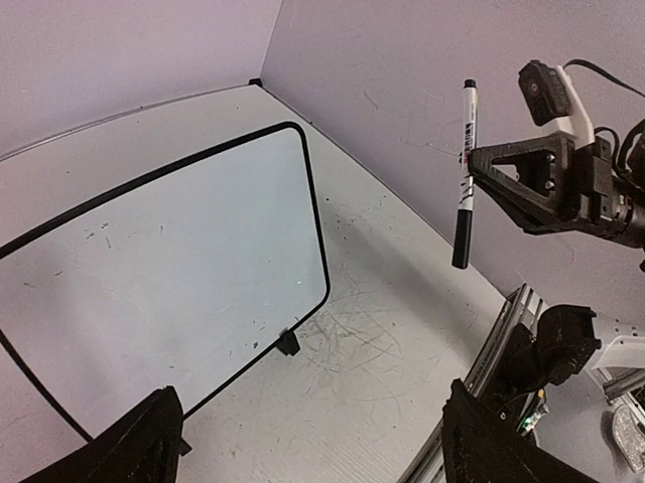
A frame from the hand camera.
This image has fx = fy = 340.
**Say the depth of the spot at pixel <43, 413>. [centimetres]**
23.4 cm, roughly.

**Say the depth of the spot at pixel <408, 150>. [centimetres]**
60.6 cm, roughly.

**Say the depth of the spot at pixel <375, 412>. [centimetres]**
35.4 cm, roughly.

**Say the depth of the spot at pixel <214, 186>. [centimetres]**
25.4 cm, roughly.

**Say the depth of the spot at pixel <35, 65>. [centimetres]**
37.4 cm, roughly.

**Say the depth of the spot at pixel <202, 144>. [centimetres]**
55.2 cm, roughly.

